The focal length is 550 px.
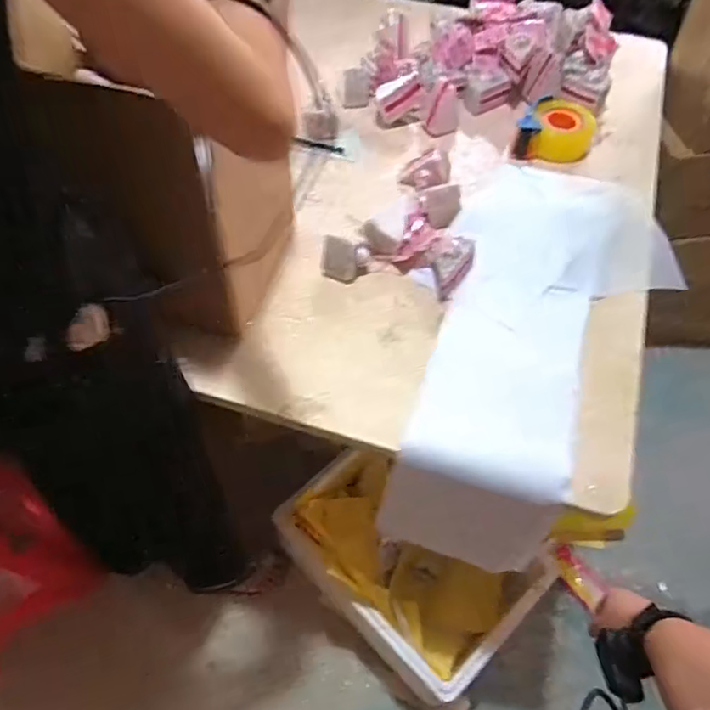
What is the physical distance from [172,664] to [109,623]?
6.97 inches

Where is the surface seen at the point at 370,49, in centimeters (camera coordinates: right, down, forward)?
(2.6, -60.1, 120.3)

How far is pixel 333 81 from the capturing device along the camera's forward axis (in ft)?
3.838

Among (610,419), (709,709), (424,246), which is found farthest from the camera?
(424,246)

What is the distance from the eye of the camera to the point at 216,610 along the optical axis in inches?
49.07

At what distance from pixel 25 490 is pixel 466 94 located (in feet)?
4.050

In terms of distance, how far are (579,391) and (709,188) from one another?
3.821 feet

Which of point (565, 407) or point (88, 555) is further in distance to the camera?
point (88, 555)

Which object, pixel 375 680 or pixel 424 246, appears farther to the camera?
pixel 375 680

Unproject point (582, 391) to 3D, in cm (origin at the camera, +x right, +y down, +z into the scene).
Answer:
(31.9, 5.9, 79.2)

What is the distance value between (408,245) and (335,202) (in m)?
0.169

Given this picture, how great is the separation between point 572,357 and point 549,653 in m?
0.838

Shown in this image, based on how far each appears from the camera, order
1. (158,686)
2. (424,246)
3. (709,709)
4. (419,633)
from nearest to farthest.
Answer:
(709,709) < (424,246) < (419,633) < (158,686)

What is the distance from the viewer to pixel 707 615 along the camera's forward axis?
1320 mm

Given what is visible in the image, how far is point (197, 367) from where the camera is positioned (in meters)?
0.771

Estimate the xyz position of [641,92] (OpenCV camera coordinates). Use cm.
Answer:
(55.6, -49.7, 118.2)

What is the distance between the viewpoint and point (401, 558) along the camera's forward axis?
1131 mm

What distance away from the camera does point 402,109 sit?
1120mm

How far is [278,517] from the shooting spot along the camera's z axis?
123.5 centimetres

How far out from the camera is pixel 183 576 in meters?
1.255

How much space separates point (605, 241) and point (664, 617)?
0.605 metres

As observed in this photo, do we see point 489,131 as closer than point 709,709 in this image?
No

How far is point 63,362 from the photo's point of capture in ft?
3.862
